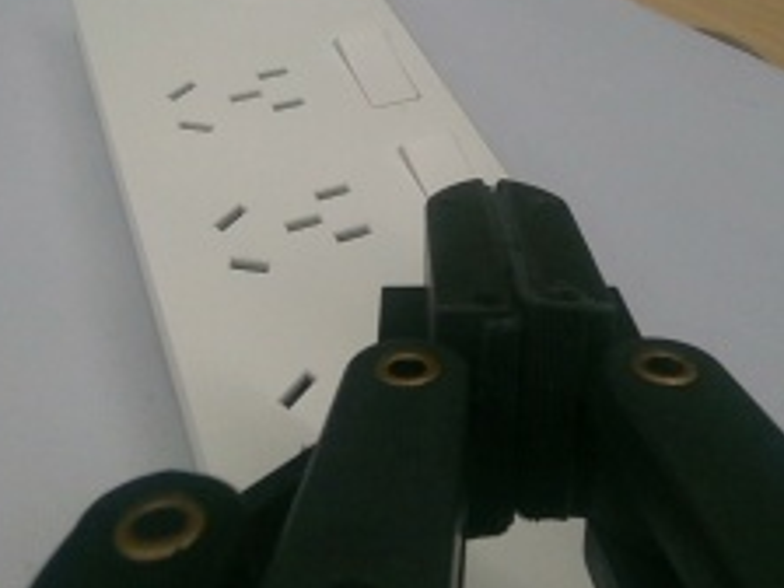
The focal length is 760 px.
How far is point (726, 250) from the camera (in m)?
0.206
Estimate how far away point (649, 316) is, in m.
0.188
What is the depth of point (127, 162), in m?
0.173
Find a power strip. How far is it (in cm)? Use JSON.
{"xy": [288, 127], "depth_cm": 18.5}
